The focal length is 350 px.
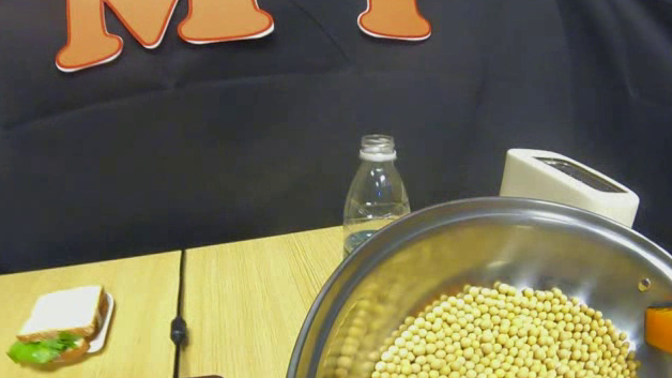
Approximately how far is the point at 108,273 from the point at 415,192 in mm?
604

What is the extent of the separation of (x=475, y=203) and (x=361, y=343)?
0.120 m

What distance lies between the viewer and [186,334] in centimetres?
33.2

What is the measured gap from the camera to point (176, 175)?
51.0 cm

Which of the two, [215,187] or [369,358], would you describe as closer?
[369,358]

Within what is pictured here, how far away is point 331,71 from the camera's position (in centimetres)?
54.4

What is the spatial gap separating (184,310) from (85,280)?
22.9 cm

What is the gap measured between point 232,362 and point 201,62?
472 mm

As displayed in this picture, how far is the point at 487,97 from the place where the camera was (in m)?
0.675

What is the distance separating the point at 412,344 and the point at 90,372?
341 mm

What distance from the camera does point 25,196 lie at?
41.3 cm

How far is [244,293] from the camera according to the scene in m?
0.415

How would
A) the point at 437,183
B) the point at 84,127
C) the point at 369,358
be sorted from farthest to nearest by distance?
the point at 437,183 → the point at 84,127 → the point at 369,358

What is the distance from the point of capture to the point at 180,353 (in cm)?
30.1

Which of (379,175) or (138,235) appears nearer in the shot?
(379,175)

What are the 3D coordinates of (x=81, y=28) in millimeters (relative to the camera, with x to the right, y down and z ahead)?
(-364, -315, 373)

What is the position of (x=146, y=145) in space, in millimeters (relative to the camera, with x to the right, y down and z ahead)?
(-291, -88, 476)

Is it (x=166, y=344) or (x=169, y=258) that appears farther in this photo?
(x=169, y=258)

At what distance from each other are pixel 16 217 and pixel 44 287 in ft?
0.530

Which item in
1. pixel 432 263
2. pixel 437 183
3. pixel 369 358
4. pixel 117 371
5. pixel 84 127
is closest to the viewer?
pixel 369 358

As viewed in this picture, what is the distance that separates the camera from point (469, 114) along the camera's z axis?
671 mm

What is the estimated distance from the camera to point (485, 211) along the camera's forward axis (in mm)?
206

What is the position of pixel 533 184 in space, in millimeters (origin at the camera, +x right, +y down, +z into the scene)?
(289, -19, 437)
